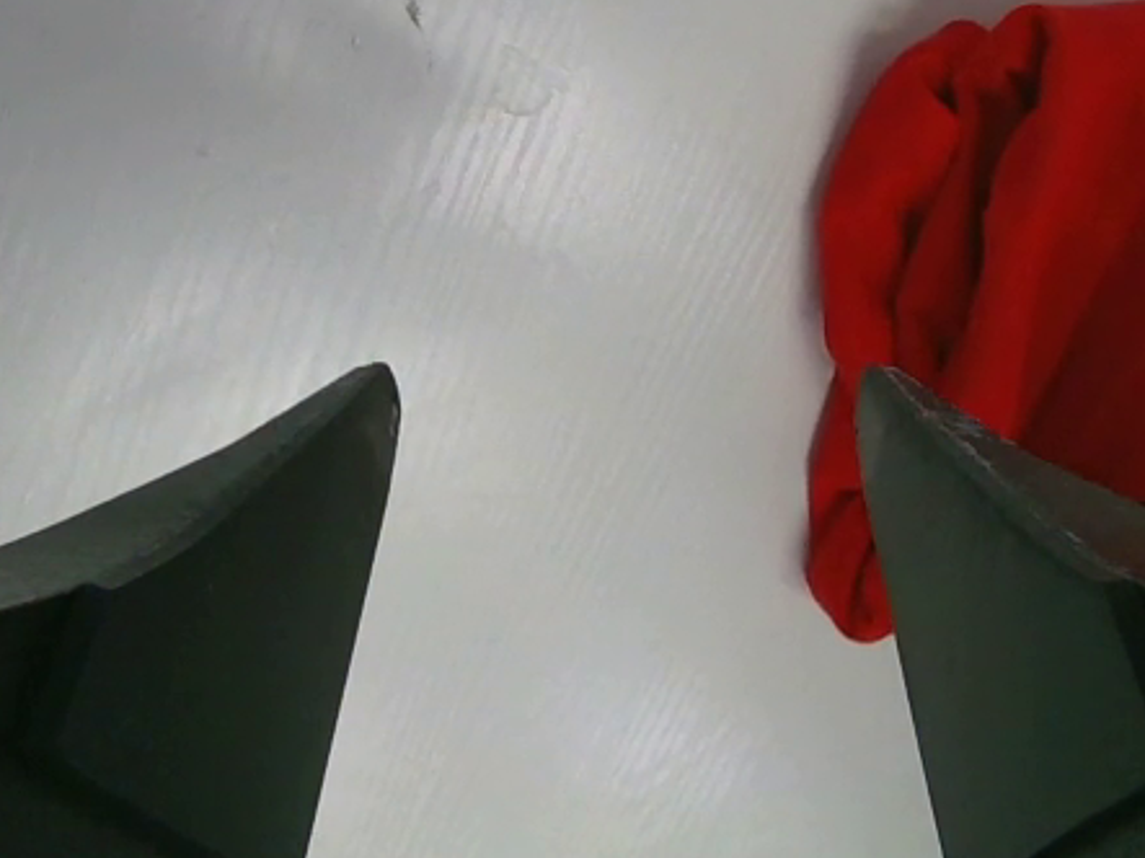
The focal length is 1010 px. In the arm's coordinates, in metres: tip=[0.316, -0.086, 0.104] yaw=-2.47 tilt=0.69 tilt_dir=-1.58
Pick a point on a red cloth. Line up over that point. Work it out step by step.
Red cloth: at (1112, 220)
Where the gripper would land: (426, 239)
Error right in the picture: about 0.204 m
Error up in the picture: about -0.018 m
Picture right, in the arm's axes = (cos(yaw), sin(yaw)) = (cos(-2.47), sin(-2.47)) = (-0.783, -0.622)
Picture up, in the arm's axes = (-sin(yaw), cos(yaw)) = (0.622, -0.783)
Move = error right * picture right + error up * picture up = 0.204 * (-0.783, -0.622) + (-0.018) * (0.622, -0.783) = (-0.171, -0.113) m
New position = tip + move = (0.316, -0.086) + (-0.171, -0.113) = (0.145, -0.199) m
Length of the move = sqrt((-0.171)^2 + (-0.113)^2) = 0.205 m
Lined up to begin with (within 0.02 m)? 0.205 >= 0.02, so no
